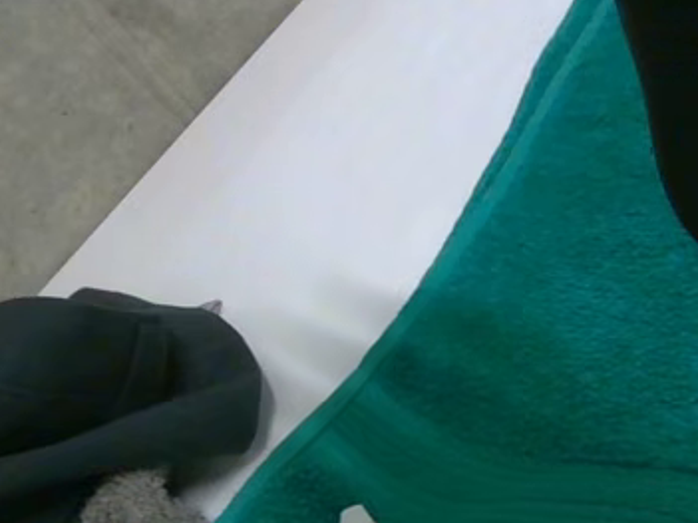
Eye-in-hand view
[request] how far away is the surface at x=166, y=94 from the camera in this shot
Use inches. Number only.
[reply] 26.7
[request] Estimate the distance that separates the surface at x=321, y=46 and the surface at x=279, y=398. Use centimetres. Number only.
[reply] 34.7
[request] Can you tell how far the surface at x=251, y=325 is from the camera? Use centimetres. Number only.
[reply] 38.0
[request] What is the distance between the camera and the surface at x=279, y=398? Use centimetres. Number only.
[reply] 32.8
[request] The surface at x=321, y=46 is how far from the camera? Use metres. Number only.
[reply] 0.594
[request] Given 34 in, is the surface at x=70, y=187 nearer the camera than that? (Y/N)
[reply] Y
